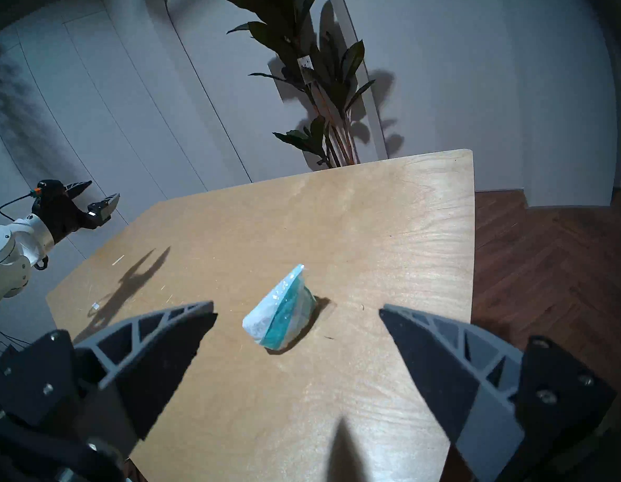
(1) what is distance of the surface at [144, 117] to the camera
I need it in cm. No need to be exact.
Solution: 188 cm
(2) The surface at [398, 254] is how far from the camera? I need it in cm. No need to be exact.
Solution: 30 cm
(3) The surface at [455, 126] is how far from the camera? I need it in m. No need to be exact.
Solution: 1.37 m
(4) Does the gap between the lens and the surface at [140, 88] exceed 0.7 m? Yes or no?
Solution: Yes
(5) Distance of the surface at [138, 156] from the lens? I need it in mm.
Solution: 1868 mm
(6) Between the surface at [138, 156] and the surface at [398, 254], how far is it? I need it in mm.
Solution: 2272 mm
